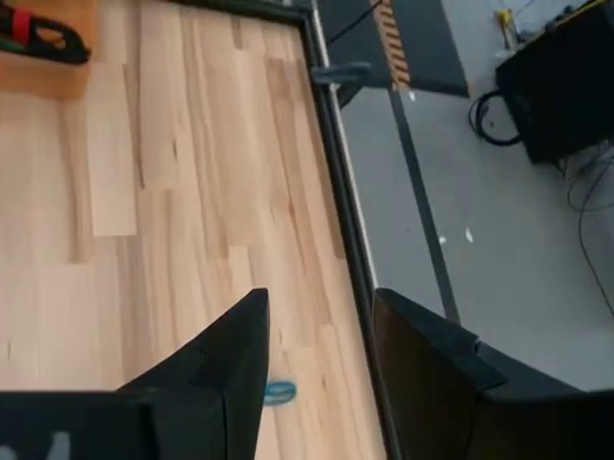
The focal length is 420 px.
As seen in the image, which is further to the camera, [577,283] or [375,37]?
[577,283]

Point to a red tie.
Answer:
[22,30]

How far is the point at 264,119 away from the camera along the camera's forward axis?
0.539 meters

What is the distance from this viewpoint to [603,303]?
2252 mm

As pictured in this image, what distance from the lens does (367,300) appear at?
51.6 centimetres

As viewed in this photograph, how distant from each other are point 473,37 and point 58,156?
2580mm

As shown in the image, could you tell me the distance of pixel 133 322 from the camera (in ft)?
1.300

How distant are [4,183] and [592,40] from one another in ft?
7.834

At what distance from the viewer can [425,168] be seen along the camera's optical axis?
1906 millimetres

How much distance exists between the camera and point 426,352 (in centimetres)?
7.6

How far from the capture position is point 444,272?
1772 millimetres

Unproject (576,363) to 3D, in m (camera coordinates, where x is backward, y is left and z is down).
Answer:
(-2.008, -1.271, 0.633)

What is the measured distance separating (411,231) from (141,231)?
145.5cm

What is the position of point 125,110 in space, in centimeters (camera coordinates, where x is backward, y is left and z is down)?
(-45.3, 20.3, -13.4)

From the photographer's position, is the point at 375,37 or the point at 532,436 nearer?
the point at 532,436

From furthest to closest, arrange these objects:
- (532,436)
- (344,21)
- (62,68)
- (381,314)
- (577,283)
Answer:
(577,283) → (344,21) → (62,68) → (381,314) → (532,436)

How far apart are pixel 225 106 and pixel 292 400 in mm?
359

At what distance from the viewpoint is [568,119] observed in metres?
2.138
